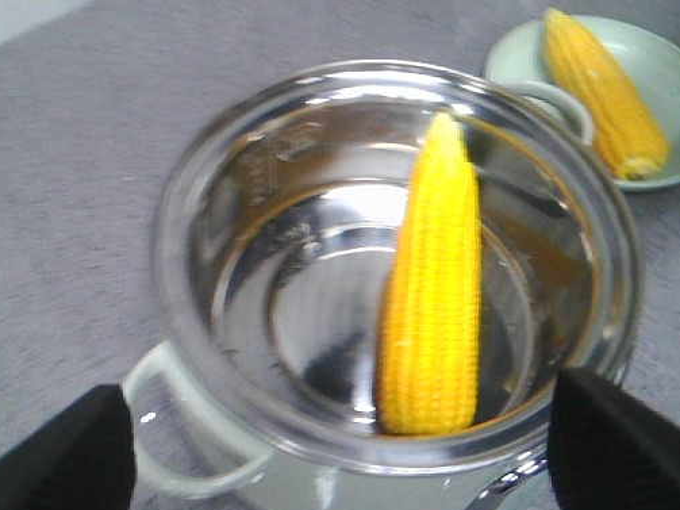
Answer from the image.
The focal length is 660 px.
To get my fingers lined up with the sage-green lidless pot near column 283, row 203, which way and how far do I move sideways, in mm? A rough figure will do. Digits only. Use signs: + is right.
=> -30
How far away is the corn near column 632, row 145 from the hand's fingertips, in mm? A rough figure will do. Digits only.
=> 438
I need the approach-axis distance from the fingertips to the sage-green lidless pot near column 283, row 203. (Unit: mm) A rough figure will do. Digits only.
=> 298
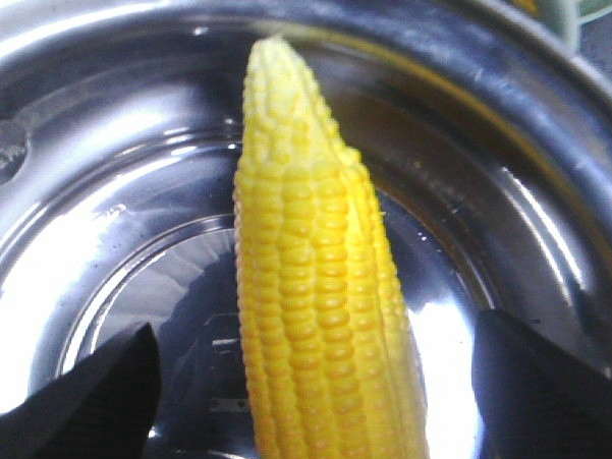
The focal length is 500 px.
To get my fingers lined up with the corn near column 338, row 406, which way and how far do I move sideways, in mm? A rough figure will do. Digits only. Use signs: + is right.
=> +5
